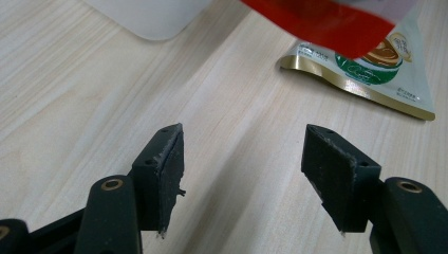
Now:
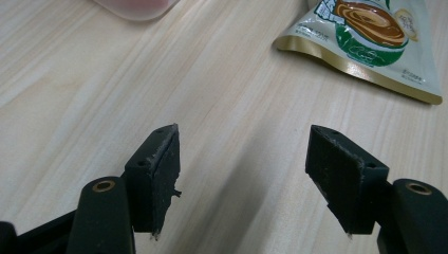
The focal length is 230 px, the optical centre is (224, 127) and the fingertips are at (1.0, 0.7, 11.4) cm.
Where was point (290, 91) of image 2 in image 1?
[292, 106]
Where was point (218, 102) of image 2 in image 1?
[226, 115]
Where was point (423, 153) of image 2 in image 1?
[417, 166]
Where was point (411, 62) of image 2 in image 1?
[405, 81]
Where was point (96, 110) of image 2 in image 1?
[116, 120]
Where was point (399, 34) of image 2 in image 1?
[394, 55]
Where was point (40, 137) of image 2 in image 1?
[66, 143]
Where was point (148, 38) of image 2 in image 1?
[164, 56]
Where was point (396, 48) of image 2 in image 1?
[391, 68]
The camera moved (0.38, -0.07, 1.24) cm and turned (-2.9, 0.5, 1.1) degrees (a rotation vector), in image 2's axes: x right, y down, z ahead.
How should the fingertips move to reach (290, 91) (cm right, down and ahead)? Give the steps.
Match in image 1: (292, 106)
Lens distortion: small
Corrected for the turn = (292, 106) rotated by (2.9, -0.5, -1.1) degrees = (290, 93)
Disparity in y = 93 - 91 = 2 px, too small to triangulate
Depth by eye: about 15.4 cm
Right of the camera = (x - centre x) * depth / focal length = (290 - 224) * 15.4 / 230 = 4.4 cm
Down from the camera = (y - centre y) * depth / focal length = (91 - 127) * 15.4 / 230 = -2.4 cm
From the fingertips = (right, down, depth) - fingertips = (4.4, -2.4, 15.4) - (1.0, 0.7, 11.4) = (3.4, -3.1, 4.0) cm
Between the fingers? no
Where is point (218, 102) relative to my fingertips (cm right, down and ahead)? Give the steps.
Match in image 1: (226, 115)
Lens distortion: small
Corrected for the turn = (226, 115) rotated by (2.9, -0.5, -1.1) degrees = (224, 103)
Disparity in x = 224 - 218 = 6 px, too small to triangulate
Depth by eye: about 14.4 cm
Right of the camera = (x - centre x) * depth / focal length = (218 - 224) * 14.4 / 230 = -0.4 cm
Down from the camera = (y - centre y) * depth / focal length = (102 - 127) * 14.4 / 230 = -1.6 cm
From the fingertips = (right, down, depth) - fingertips = (-0.4, -1.6, 14.4) - (1.0, 0.7, 11.4) = (-1.4, -2.3, 3.0) cm
Between the fingers? no
